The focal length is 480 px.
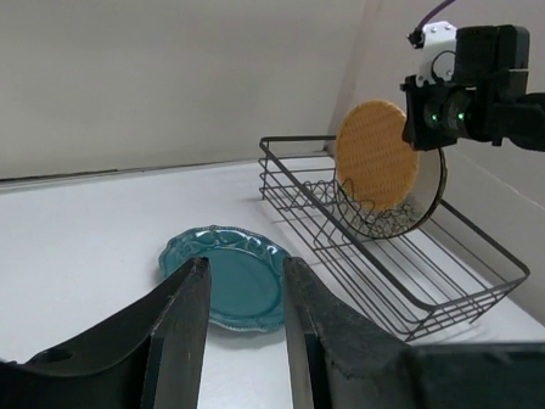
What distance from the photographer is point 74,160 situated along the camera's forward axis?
2.506 feet

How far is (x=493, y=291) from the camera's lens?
2.331 ft

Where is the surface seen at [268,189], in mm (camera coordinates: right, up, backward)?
(-8, 28, -884)

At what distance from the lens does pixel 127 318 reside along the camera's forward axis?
0.093 metres

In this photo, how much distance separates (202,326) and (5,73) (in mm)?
628

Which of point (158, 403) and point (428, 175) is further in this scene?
point (428, 175)

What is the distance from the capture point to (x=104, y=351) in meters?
0.074

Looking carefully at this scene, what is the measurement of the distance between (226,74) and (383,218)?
1.227 ft

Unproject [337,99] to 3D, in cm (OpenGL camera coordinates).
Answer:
(14.6, 23.7, -108.2)

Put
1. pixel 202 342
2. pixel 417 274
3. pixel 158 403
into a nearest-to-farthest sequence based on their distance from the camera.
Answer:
pixel 158 403, pixel 202 342, pixel 417 274

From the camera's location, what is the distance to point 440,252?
880 millimetres

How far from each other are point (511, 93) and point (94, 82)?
0.562m

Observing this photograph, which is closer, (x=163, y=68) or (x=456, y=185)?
(x=163, y=68)

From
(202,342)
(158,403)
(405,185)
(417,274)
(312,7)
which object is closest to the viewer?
(158,403)

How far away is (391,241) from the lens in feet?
2.829

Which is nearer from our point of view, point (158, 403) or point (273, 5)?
point (158, 403)

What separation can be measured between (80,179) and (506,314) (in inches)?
28.48

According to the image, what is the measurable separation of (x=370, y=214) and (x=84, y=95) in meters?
0.496

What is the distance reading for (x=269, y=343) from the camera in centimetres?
58.5

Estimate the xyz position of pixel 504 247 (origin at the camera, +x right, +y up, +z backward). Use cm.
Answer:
(41.8, -7.8, -86.2)

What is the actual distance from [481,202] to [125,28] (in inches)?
26.67

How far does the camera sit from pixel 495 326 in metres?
0.743

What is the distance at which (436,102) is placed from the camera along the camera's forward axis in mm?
568
